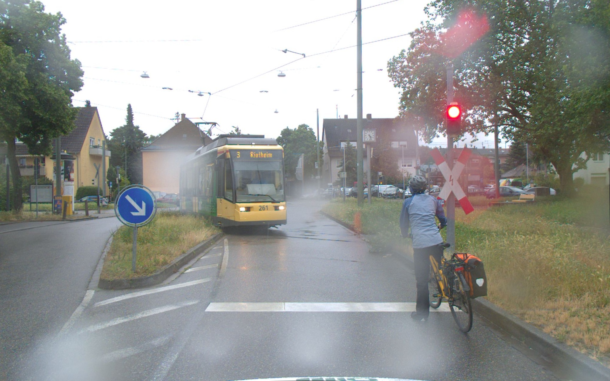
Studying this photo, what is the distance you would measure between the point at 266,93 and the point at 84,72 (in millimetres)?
12372

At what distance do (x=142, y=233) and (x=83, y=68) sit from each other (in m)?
20.2

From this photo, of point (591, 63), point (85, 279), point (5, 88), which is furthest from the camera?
point (5, 88)

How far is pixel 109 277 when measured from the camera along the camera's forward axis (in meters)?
8.25

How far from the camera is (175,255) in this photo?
10.5 m

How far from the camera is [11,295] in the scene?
25.7 ft

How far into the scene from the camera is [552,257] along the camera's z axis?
749 centimetres

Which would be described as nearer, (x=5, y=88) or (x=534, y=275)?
(x=534, y=275)

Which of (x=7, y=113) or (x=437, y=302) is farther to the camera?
(x=7, y=113)

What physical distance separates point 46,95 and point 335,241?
20.7 m

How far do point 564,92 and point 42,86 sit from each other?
27.9 metres

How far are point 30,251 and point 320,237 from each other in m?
9.13

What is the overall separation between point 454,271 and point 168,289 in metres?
4.50

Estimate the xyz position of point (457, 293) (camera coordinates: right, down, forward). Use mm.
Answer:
(1608, 1104, 5588)

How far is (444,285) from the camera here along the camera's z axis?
607 cm

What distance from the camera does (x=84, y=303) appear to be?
8116mm

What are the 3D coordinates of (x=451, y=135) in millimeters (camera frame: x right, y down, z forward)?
(11761, -4103, 42679)

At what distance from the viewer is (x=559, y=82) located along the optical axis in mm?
28668

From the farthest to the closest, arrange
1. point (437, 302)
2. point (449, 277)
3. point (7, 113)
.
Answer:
point (7, 113), point (437, 302), point (449, 277)

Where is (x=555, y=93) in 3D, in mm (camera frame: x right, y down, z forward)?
(13532, -4922, 28220)

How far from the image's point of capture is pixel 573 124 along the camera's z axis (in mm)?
26441

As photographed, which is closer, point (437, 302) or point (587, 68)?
point (437, 302)

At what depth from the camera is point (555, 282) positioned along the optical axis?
681 cm
